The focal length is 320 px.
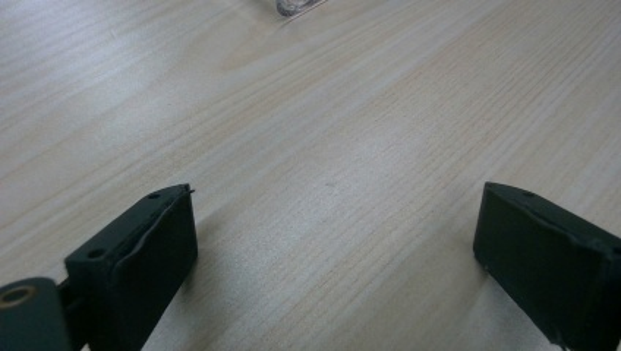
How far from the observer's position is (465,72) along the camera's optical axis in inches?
5.80

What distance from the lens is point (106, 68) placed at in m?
0.146

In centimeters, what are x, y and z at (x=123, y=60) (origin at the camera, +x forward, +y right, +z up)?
(14.9, -8.8, 5.4)

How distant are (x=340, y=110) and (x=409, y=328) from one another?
0.086 m

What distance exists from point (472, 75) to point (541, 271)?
0.105 meters

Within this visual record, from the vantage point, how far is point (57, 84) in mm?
141

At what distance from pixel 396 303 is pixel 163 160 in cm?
9.9

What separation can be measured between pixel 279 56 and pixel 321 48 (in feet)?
0.069

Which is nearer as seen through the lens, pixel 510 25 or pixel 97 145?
pixel 97 145

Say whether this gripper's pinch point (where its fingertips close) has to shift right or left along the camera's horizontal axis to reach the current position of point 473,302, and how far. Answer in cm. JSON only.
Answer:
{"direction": "right", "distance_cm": 4.2}

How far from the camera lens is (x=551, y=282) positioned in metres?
0.068

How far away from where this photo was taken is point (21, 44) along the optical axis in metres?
0.153

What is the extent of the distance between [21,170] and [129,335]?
0.332ft

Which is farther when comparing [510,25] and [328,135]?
[510,25]

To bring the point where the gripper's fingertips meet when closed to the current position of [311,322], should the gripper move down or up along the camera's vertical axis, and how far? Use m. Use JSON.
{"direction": "down", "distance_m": 0.037}

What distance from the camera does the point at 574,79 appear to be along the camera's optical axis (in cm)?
14.6

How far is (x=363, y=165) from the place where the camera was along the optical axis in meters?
0.123

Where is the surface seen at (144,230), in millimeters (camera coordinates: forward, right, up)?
(67, -35, -12)

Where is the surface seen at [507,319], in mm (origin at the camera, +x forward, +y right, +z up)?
(98, 61, -45)

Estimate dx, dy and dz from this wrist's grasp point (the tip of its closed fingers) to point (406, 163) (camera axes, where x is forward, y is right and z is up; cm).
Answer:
(1.0, 2.8, 1.2)

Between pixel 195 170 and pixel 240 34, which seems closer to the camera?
pixel 195 170

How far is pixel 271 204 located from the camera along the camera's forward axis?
0.378 feet

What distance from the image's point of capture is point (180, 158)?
124 mm

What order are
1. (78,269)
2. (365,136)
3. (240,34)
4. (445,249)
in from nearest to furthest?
(78,269) < (445,249) < (365,136) < (240,34)

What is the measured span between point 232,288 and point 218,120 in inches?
2.69

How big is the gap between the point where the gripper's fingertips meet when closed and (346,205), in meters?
0.005

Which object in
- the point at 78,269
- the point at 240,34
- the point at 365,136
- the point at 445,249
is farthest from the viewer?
the point at 240,34
